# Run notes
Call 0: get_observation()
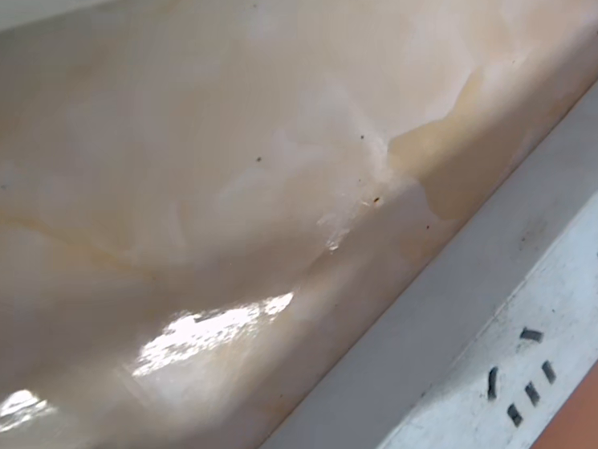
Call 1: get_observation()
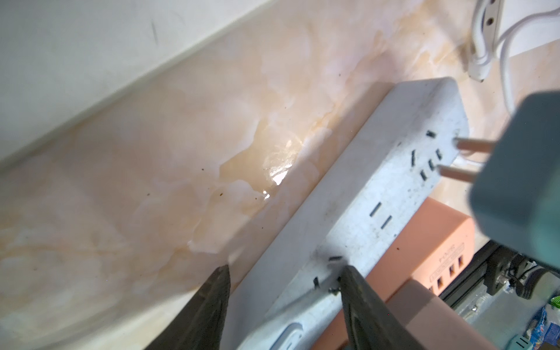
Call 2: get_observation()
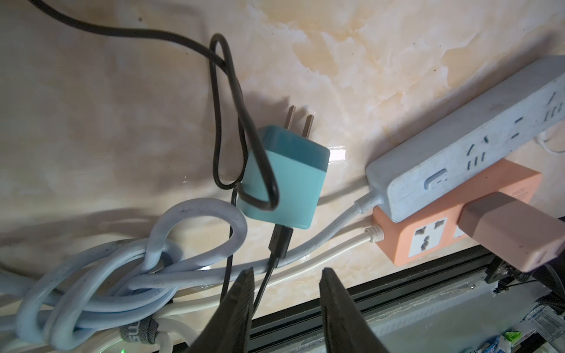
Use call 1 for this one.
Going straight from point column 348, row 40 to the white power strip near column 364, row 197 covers six centimetres.
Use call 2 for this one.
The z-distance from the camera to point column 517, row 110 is thirteen centimetres.
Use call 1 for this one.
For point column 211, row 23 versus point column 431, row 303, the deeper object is point column 431, row 303.
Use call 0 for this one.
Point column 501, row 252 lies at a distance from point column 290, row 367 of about five centimetres.
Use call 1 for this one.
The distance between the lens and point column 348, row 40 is eight centimetres.
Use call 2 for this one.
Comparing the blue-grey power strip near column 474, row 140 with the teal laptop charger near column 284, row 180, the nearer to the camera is the teal laptop charger.
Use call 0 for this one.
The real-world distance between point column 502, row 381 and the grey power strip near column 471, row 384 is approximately one centimetre.
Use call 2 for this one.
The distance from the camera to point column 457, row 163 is fourteen centimetres.
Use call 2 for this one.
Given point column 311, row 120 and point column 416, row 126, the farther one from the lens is point column 416, row 126.
